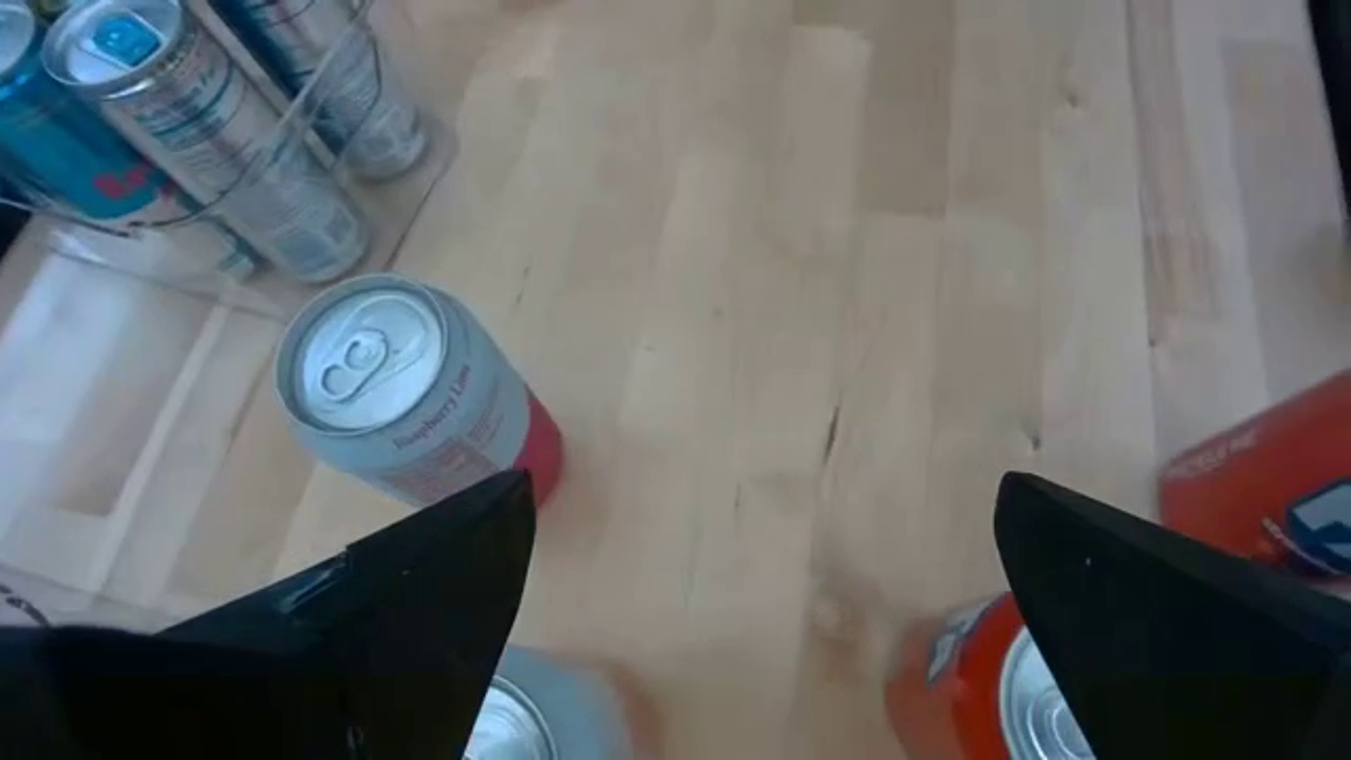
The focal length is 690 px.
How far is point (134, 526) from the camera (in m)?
0.33
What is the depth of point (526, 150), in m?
0.39
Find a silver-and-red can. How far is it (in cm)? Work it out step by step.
Pixel: (414, 410)
Edge pixels: (382, 488), (467, 311)
Size in the image = sqrt((467 - 382)^2 + (488 - 311)^2) = 196 px
Physical size ≈ 6.3 cm
Distance = focal length * physical size / size in the image = 690 * 6.3 / 196 = 22.2 cm
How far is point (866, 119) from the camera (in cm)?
37.9
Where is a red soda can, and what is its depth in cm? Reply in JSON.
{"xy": [978, 708], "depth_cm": 16.4}
